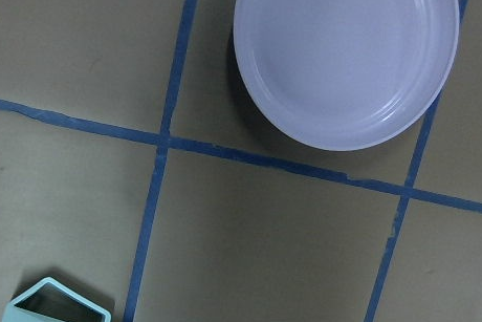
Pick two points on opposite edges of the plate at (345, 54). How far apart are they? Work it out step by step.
Real size ≈ 19.2 cm
Edges: (237, 61), (453, 61)
Size in pixels = 453 - 237 = 216 px
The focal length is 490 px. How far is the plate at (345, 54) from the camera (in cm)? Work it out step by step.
Distance from the camera = focal length × real size / size in pixels = 490 × 19.2 / 216 = 43.6 cm
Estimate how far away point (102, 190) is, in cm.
43.2
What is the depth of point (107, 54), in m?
0.409
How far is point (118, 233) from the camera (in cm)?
44.3
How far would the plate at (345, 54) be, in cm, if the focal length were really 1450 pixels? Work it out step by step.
Distance from the camera = focal length × real size / size in pixels = 1450 × 19.2 / 216 = 128.9 cm
